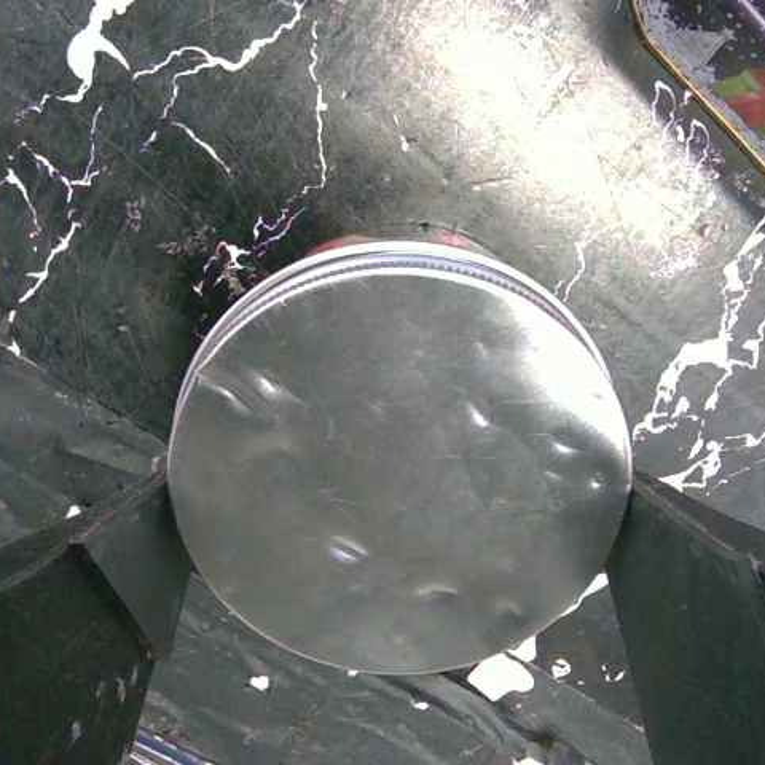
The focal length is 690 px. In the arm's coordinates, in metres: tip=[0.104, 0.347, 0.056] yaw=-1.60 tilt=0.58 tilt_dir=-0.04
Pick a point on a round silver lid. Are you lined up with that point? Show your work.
Round silver lid: at (399, 455)
Spot straight below the gripper: (398, 478)
Gap right in the image ≈ 0.000 m
Gap up in the image ≈ 0.016 m
Image right, in the arm's axes = (cos(yaw), sin(yaw)) = (cos(-1.60), sin(-1.60)) = (-0.029, -1.000)
Image up, in the arm's axes = (-sin(yaw), cos(yaw)) = (1.000, -0.029)
Move = gap right × image right + gap up × image up = 0.000 × (-0.029, -1.000) + 0.016 × (1.000, -0.029) = (0.016, 0.000) m
Target = tip + move = (0.104, 0.347) + (0.016, 0.000) = (0.120, 0.347) m
Distance to move = √(0.016² + 0.000²) = 0.016 m
Lined up (within 0.02 m)? 0.016 < 0.02, so yes
